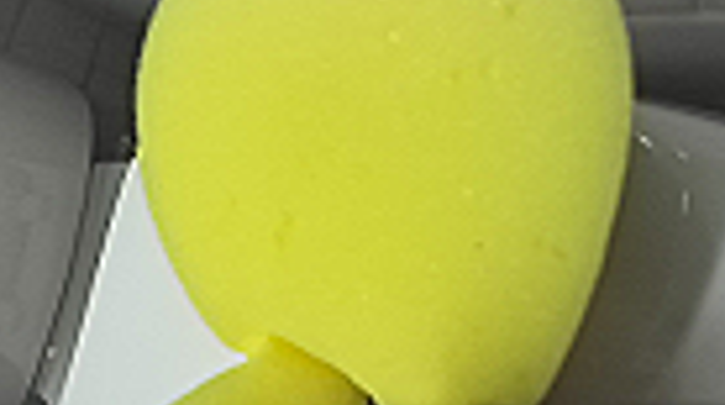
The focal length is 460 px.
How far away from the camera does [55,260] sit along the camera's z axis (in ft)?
1.29

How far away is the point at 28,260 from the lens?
1.244 ft

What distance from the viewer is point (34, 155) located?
0.38 m

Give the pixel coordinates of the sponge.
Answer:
(386, 170)

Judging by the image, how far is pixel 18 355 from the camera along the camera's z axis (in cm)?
38.6

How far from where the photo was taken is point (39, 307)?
1.281 feet

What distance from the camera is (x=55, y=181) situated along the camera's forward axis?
390 millimetres
